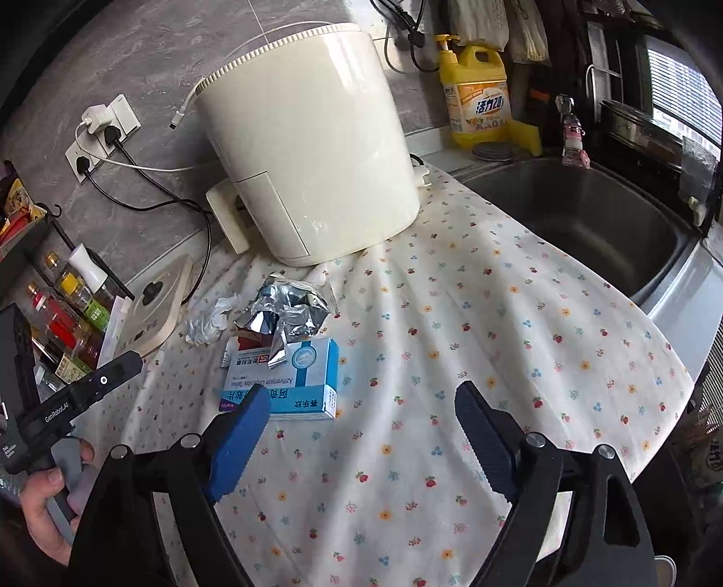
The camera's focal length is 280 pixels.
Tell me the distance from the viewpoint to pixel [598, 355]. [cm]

Roughly 15.2 cm from the viewpoint.

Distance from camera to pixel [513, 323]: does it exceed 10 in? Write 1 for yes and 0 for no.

0

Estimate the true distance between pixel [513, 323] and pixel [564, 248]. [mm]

382 mm or so.

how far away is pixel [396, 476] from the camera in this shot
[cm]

The camera is 16.0 cm from pixel [396, 476].

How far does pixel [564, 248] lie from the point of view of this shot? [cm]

Depth: 42.3 cm.

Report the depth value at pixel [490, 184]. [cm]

Estimated at 40.2 cm.

